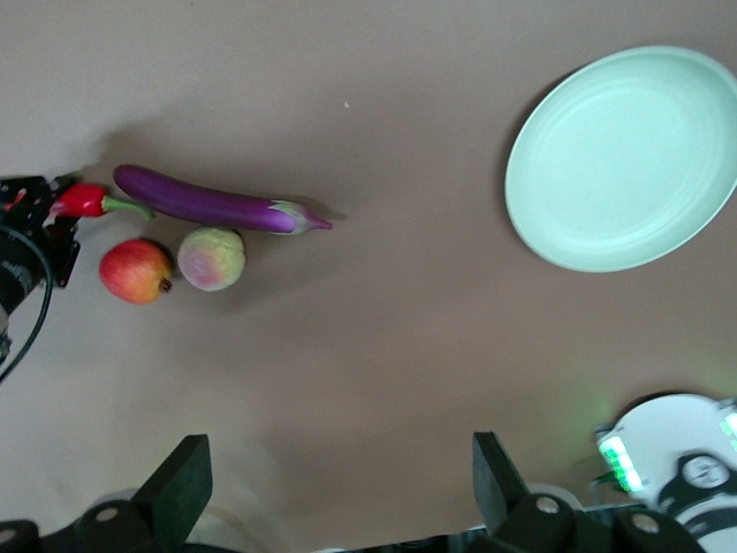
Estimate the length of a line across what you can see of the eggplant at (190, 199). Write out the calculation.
Actual span ≈ 22.2 cm
Edge pixels: (117, 182), (314, 229)
Span in the image = √((314 - 117)² + (229 - 182)²) = 203 px
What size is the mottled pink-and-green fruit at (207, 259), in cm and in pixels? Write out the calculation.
Actual span ≈ 7.4 cm
Edge pixels: (177, 259), (245, 259)
Span in the image = 245 - 177 = 68 px
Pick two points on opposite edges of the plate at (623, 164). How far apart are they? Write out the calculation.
Actual span ≈ 22.2 cm
Edge pixels: (621, 52), (621, 269)
Span in the image = 269 - 52 = 217 px
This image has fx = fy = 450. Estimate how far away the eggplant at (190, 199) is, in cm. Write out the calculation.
Distance from the camera = focal length × actual span / span in the image = 450 × 22.2 / 203 = 49.2 cm
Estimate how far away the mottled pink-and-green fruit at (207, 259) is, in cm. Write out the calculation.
Distance from the camera = focal length × actual span / span in the image = 450 × 7.4 / 68 = 49.0 cm
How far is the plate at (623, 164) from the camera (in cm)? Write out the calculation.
Distance from the camera = focal length × actual span / span in the image = 450 × 22.2 / 217 = 46.0 cm
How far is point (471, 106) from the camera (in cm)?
44.3
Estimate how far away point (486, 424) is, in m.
0.667
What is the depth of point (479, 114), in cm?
44.6
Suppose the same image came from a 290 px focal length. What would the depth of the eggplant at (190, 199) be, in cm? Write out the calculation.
Distance from the camera = focal length × actual span / span in the image = 290 × 22.2 / 203 = 31.7 cm
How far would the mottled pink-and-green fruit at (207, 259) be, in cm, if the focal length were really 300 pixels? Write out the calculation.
Distance from the camera = focal length × actual span / span in the image = 300 × 7.4 / 68 = 32.6 cm
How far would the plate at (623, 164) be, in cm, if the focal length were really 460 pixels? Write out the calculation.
Distance from the camera = focal length × actual span / span in the image = 460 × 22.2 / 217 = 47.1 cm
